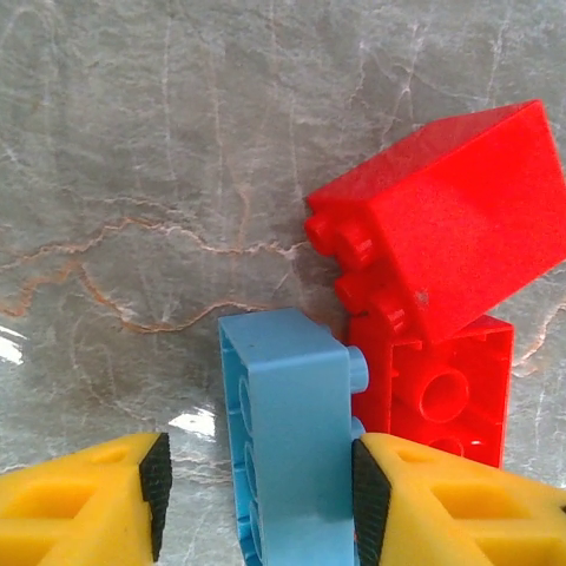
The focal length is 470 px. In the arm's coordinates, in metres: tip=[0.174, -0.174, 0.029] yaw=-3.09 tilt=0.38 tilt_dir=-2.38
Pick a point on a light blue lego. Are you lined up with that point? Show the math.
Light blue lego: at (289, 436)
Going straight down, the gripper lands at: (259, 455)
Offset right in the picture: about 0.003 m
Offset up in the picture: about 0.008 m
Picture right, in the arm's axes = (cos(yaw), sin(yaw)) = (cos(-3.09), sin(-3.09)) = (-0.999, -0.052)
Picture up, in the arm's axes = (-sin(yaw), cos(yaw)) = (0.052, -0.999)
Move = offset right * picture right + offset up * picture up = 0.003 * (-0.999, -0.052) + 0.008 * (0.052, -0.999) = (-0.003, -0.008) m
Target = tip + move = (0.174, -0.174) + (-0.003, -0.008) = (0.171, -0.182) m
Length of the move = sqrt((-0.003)^2 + (-0.008)^2) = 0.009 m
Lined up (within 0.02 m)? 0.009 < 0.02, so yes
